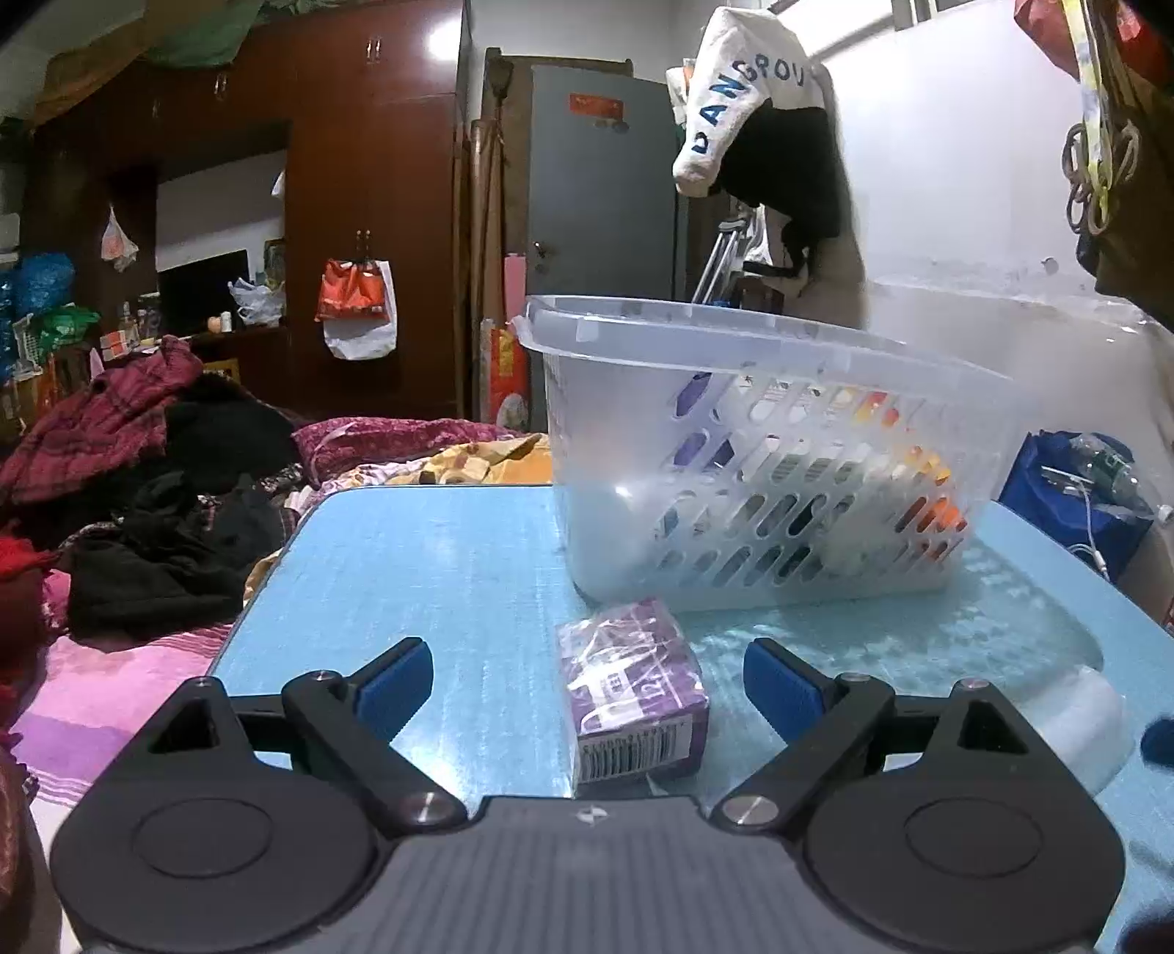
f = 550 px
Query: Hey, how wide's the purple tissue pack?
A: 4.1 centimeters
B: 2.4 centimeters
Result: A: 4.1 centimeters
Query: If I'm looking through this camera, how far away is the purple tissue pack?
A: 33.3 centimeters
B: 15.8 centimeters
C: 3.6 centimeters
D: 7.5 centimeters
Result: B: 15.8 centimeters
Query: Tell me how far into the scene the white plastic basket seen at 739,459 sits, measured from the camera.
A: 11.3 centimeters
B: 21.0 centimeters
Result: B: 21.0 centimeters
